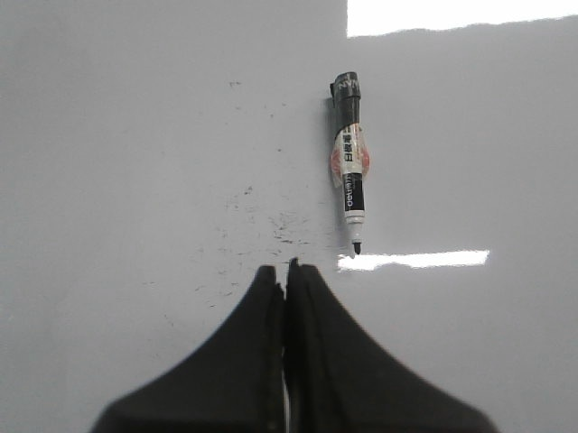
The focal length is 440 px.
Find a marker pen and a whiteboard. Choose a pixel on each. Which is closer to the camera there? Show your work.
Marker pen: at (350, 170), depth ≈ 32.3 cm
Whiteboard: at (118, 135), depth ≈ 36.3 cm
Depths: 32.3 < 36.3
Closer to the camera: marker pen
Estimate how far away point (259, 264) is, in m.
0.337
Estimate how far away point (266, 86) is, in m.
0.365
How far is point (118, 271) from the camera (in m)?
0.340
